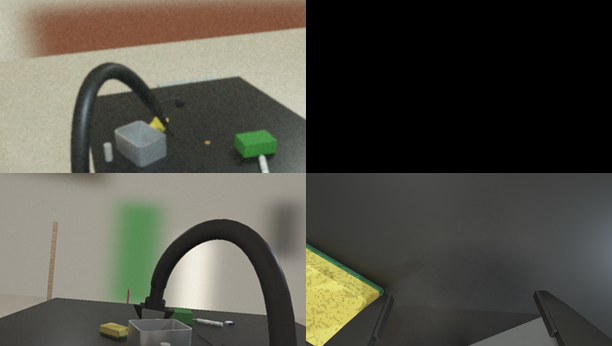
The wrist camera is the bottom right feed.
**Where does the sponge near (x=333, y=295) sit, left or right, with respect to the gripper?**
left

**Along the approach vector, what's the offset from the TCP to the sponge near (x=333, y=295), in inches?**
1.0

